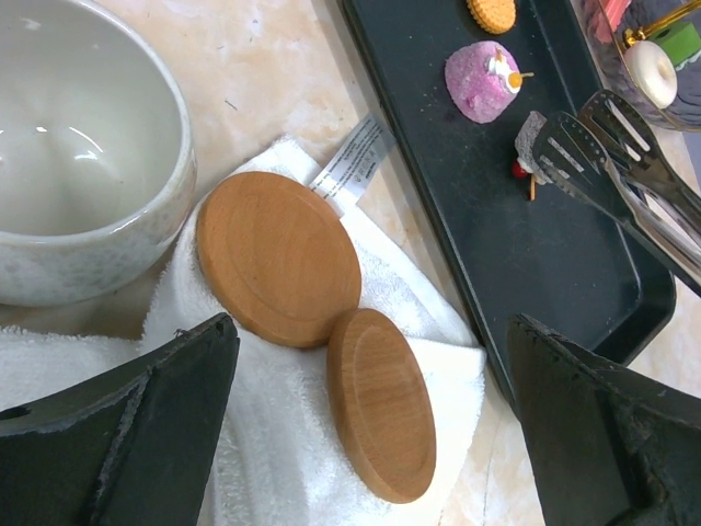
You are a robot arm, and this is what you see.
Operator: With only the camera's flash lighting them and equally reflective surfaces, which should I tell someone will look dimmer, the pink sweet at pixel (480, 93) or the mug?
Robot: the pink sweet
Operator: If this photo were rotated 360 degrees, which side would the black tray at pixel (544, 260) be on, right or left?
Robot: right
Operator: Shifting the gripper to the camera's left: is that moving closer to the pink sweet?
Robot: no
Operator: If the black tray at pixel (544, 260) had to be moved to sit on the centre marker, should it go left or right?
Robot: left
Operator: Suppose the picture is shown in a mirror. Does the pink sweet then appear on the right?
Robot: no
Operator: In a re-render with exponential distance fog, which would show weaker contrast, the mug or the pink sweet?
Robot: the pink sweet
